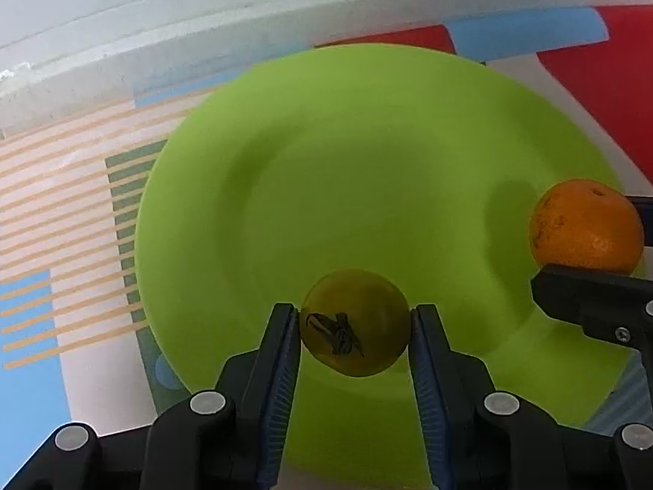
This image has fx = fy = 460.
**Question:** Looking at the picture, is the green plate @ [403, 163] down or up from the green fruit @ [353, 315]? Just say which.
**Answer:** up

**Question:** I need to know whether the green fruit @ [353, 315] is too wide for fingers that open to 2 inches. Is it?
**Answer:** no

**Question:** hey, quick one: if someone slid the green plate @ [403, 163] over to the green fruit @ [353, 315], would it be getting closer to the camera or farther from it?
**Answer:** closer

